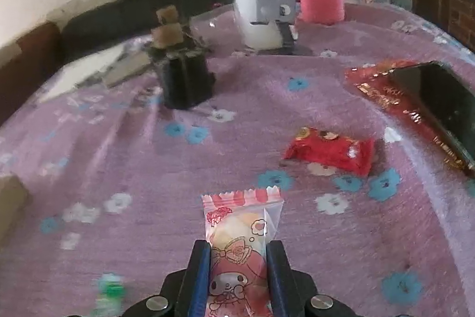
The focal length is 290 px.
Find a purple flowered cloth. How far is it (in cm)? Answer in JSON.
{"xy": [145, 161], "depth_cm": 25.5}
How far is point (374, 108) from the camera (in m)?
0.22
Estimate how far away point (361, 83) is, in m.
0.25
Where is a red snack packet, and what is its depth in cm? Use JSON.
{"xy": [331, 150], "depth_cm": 19.7}
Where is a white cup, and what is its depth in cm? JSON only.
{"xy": [247, 5], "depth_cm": 34.6}
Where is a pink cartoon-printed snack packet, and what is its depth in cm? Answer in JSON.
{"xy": [239, 292], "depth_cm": 10.7}
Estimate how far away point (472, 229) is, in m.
0.14
